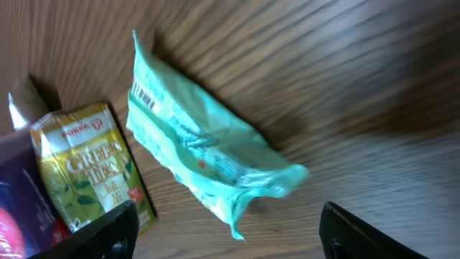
> What's the remaining forward stroke to the small barcode at (138, 91)?
2.6 inches
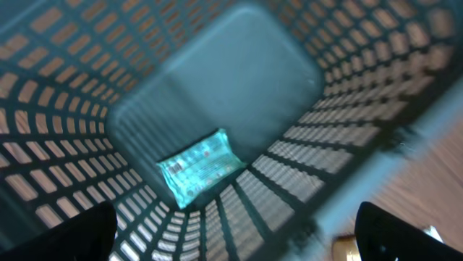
> What's the remaining forward stroke to the grey plastic basket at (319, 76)?
13.9 inches
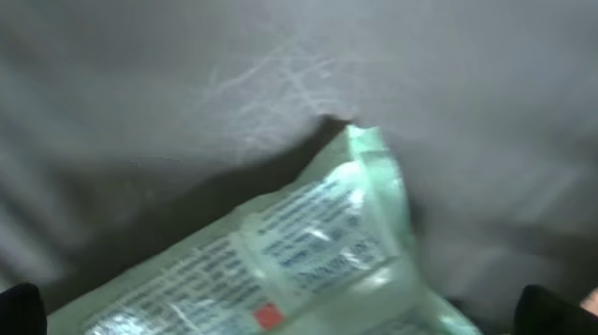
> What's the remaining forward stroke to the pale green packet?
0.5 inches
